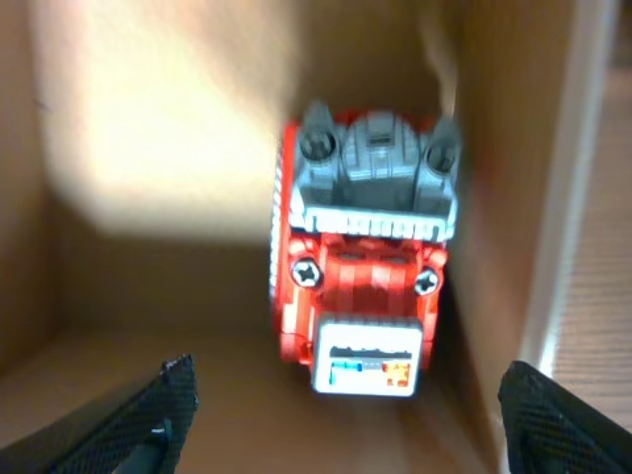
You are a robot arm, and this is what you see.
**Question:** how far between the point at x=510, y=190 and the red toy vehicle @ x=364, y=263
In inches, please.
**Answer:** Close to 2.0 in.

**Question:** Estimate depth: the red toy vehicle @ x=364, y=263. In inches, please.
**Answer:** It's 5.3 in away.

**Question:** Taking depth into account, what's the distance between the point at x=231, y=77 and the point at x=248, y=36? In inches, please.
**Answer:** My estimate is 0.7 in.

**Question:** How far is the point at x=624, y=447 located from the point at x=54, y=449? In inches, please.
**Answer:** Looks like 3.2 in.

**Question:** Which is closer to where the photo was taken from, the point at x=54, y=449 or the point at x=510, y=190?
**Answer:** That's the point at x=54, y=449.

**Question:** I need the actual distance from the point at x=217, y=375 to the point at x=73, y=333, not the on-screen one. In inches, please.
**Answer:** 3.1 in

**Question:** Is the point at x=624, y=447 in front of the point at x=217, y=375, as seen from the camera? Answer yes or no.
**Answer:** yes

